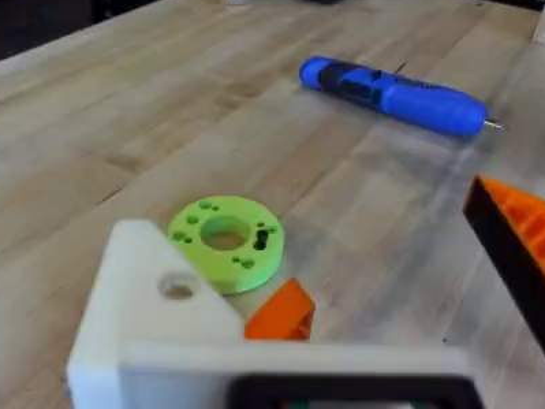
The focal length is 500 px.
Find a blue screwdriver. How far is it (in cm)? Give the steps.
Pixel: (428, 106)
Endpoints: (302, 66), (503, 128)
Span in the image = √((503 - 302)² + (128 - 66)²) = 210 px
True span ≈ 22.9 cm
Distance from the camera = focal length · true span / span in the image = 500 · 22.9 / 210 = 54.5 cm
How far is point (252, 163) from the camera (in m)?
0.48
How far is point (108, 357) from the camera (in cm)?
8.8
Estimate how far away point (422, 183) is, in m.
0.46
